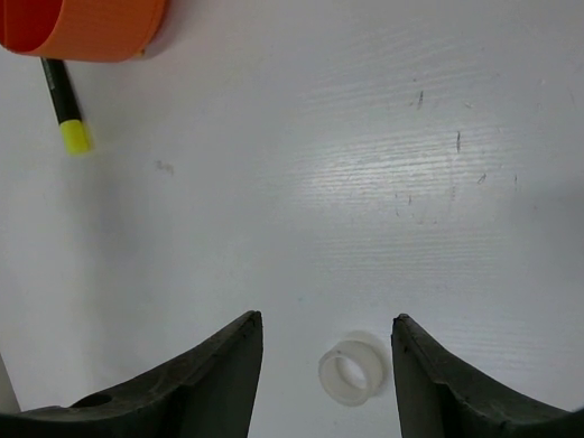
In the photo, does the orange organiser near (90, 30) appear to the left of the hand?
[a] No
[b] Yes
b
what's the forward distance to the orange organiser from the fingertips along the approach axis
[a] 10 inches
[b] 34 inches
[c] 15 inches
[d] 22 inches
a
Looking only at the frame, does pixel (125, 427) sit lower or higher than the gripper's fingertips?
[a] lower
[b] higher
a
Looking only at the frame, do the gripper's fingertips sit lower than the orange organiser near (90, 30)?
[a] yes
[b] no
a
